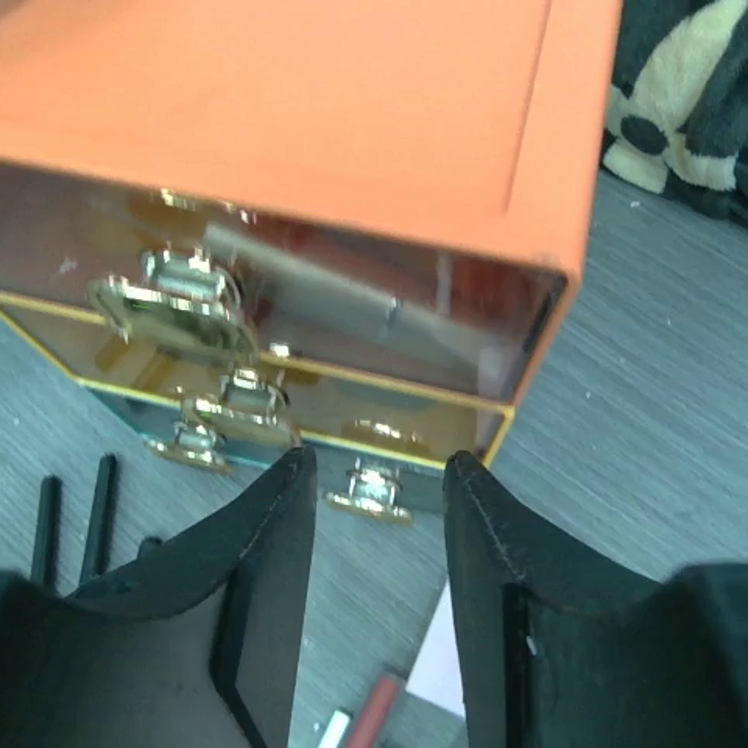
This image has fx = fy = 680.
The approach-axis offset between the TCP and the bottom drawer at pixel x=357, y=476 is 2.6 inches.
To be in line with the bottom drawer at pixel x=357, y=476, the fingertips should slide 0.4 inches to the left.
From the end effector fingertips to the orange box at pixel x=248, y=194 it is 2.5 inches.
